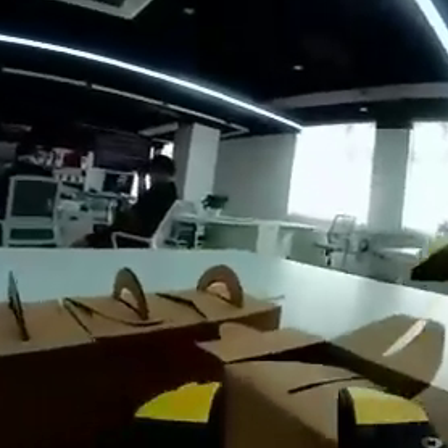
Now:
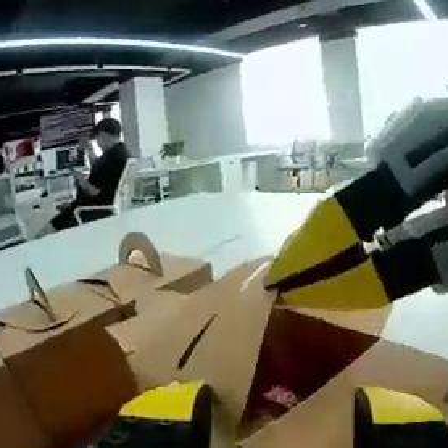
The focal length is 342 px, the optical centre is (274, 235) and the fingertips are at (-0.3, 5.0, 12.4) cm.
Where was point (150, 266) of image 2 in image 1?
[231, 299]
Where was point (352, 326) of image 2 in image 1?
[405, 371]
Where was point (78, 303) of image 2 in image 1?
[166, 312]
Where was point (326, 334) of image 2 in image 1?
[387, 377]
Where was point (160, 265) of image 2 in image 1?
[242, 299]
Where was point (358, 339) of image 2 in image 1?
[411, 383]
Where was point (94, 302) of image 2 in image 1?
[183, 314]
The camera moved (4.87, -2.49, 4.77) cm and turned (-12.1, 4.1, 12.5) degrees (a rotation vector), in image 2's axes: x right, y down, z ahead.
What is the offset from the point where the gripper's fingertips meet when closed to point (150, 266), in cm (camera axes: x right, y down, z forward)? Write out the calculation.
Match in image 1: (231, 299)
Lens distortion: too large to triangulate
Depth ≈ 28.0 cm
Right of the camera ≈ -10.6 cm
Down from the camera ≈ 2.7 cm
Offset = (right, down, depth) - fingertips = (-10.6, 2.7, 28.0) - (-0.3, 5.0, 12.4) = (-10.3, -2.3, 15.6) cm
Between the fingers? no
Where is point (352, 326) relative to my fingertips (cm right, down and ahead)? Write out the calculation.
Match in image 1: (405, 371)
Lens distortion: too large to triangulate
Depth ≈ 18.7 cm
Right of the camera ≈ 4.5 cm
Down from the camera ≈ 5.2 cm
Offset = (right, down, depth) - fingertips = (4.5, 5.2, 18.7) - (-0.3, 5.0, 12.4) = (4.8, 0.2, 6.3) cm
Between the fingers? no
